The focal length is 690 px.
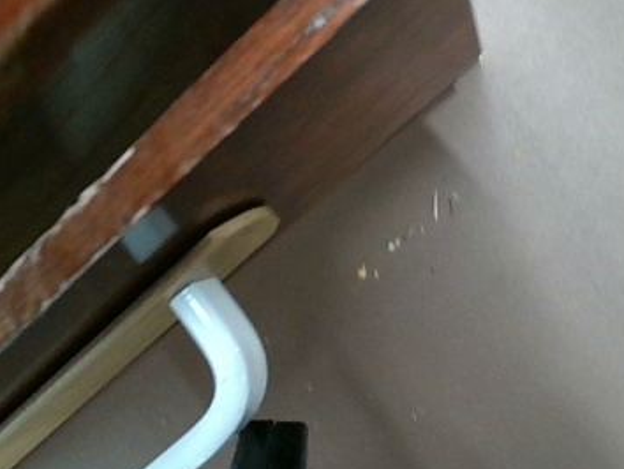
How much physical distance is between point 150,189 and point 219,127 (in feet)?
0.06

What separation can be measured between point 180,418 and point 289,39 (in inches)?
9.55

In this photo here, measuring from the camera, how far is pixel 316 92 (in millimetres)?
138

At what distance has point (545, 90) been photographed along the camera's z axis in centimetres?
27.4

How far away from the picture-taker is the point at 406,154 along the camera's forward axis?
290 mm

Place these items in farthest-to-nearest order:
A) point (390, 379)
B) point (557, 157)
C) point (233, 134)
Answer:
1. point (390, 379)
2. point (557, 157)
3. point (233, 134)

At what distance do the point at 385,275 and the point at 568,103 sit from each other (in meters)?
0.10

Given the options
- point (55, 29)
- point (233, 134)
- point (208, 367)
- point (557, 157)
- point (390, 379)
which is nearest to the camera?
point (55, 29)

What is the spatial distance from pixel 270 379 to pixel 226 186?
17.9 cm

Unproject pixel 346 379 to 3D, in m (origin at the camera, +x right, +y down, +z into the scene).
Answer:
(0.015, 0.063, 0.300)

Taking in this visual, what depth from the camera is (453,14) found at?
158mm

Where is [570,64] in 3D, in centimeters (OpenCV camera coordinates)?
(10.4, -6.9, 27.1)

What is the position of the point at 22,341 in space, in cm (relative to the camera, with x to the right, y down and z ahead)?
(-6.1, 2.2, 14.4)

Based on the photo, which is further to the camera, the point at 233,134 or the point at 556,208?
the point at 556,208

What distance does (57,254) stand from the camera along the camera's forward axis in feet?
0.45

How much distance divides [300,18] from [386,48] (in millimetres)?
32

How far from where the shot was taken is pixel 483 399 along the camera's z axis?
0.28 m

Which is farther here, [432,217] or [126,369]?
[126,369]

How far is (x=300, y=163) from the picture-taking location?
0.17 m

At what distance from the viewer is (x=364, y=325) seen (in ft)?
0.97

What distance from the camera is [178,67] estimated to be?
0.27 metres

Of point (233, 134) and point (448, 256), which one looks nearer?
point (233, 134)

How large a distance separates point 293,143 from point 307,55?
1.47 inches
